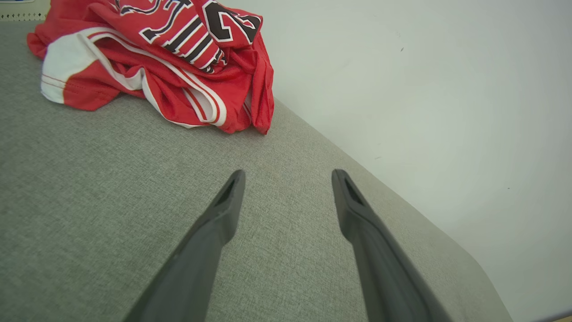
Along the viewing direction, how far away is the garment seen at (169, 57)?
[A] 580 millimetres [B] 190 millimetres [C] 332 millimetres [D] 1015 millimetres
B
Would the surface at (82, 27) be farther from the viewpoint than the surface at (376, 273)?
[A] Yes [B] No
A
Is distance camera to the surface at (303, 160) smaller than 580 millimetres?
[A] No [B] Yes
B
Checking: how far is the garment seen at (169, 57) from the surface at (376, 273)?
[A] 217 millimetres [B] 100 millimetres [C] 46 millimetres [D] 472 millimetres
A
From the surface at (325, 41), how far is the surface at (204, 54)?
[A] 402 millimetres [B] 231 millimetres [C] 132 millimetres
A
